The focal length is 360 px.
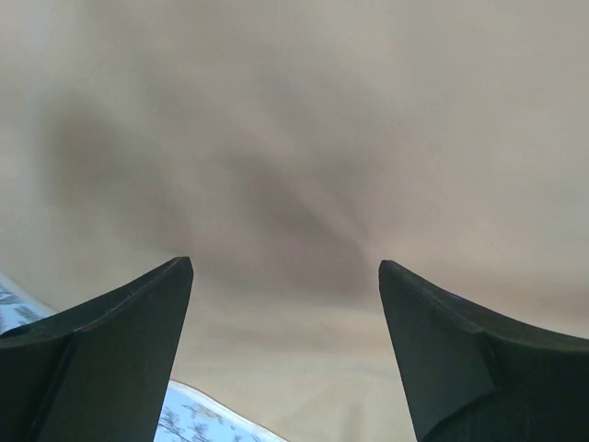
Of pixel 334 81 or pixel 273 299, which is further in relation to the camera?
pixel 273 299

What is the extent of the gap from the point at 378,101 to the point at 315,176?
3.8 cm

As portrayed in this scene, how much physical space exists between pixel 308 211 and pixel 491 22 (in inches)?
3.86

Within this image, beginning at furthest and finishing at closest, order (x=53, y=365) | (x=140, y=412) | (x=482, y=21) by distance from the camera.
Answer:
(x=482, y=21) → (x=140, y=412) → (x=53, y=365)

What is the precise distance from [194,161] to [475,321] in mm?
117

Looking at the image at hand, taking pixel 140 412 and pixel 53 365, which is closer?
pixel 53 365

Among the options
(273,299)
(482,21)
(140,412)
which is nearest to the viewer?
(140,412)

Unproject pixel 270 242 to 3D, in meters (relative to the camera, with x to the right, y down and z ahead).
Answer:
(-0.008, 0.008, 0.165)

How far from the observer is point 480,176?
0.498 feet

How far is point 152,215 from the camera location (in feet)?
0.525

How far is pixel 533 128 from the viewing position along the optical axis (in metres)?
0.144

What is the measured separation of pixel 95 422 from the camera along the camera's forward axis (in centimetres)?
7.8

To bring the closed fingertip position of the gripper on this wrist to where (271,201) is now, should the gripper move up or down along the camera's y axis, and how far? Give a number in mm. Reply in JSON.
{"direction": "up", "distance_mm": 28}

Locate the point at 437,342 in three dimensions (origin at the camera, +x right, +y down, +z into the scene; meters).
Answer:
(0.039, 0.031, 0.094)

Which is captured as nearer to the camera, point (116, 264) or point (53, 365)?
point (53, 365)

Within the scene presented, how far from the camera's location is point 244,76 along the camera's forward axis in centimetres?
13.7

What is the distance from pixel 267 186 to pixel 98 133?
72 mm

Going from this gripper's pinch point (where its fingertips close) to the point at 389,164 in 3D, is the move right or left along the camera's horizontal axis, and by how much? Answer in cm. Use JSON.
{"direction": "right", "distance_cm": 4.4}

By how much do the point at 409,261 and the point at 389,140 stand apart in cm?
5.8

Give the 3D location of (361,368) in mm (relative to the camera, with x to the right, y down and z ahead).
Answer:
(40, 78, 195)

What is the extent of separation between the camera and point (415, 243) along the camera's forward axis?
0.165m

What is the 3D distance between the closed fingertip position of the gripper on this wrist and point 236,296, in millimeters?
40

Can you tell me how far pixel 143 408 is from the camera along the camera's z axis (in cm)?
10.4

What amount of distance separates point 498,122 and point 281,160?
0.089m

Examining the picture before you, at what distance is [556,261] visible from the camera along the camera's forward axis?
0.552 feet

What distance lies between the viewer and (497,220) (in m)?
0.160

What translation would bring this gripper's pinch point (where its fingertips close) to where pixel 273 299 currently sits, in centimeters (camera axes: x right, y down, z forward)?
(-0.5, 1.9, 2.8)
